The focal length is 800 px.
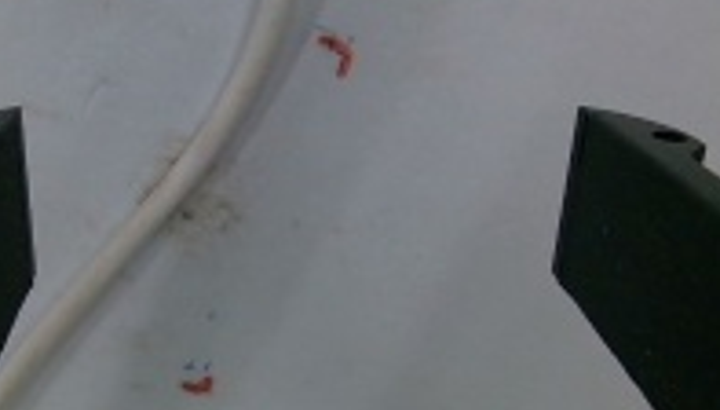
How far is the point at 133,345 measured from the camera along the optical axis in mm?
213

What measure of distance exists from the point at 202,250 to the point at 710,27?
0.442 ft

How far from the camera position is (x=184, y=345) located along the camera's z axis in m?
0.214

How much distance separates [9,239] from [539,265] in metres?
0.146

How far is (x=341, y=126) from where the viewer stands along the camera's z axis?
0.200m

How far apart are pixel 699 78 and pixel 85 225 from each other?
15.7cm

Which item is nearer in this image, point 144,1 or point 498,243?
point 144,1

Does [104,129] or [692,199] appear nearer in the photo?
[692,199]

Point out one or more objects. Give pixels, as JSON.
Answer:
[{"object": "cord", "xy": [257, 60]}]

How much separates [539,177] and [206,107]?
3.34 inches

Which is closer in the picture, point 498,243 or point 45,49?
point 45,49

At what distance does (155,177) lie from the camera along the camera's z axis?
0.200 m

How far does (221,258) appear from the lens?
0.682ft

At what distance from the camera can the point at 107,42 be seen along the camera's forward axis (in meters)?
0.189

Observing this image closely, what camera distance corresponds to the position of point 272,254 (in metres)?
0.209

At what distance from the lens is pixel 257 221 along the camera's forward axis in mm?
206

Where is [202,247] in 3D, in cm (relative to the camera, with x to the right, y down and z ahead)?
(-4.2, 1.1, 20.6)

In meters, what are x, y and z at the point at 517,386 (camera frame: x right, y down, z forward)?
(0.040, 0.048, 0.225)
